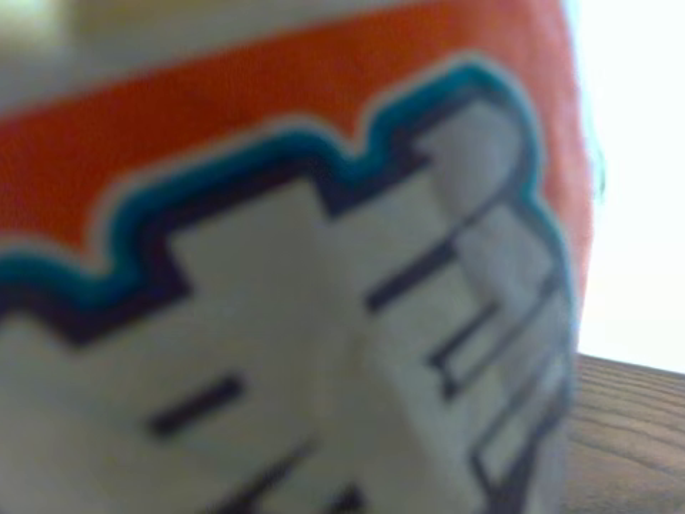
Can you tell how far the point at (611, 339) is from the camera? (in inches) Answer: 11.1 inches.
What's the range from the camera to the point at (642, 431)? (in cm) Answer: The point at (642, 431) sits about 24.8 centimetres away.
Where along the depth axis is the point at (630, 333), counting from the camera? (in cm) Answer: Approximately 27.5 centimetres.
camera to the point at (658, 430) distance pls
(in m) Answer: The point at (658, 430) sits about 0.248 metres away.
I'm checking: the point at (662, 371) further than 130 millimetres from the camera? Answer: yes
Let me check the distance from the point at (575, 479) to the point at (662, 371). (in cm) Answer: ~9.8 centimetres
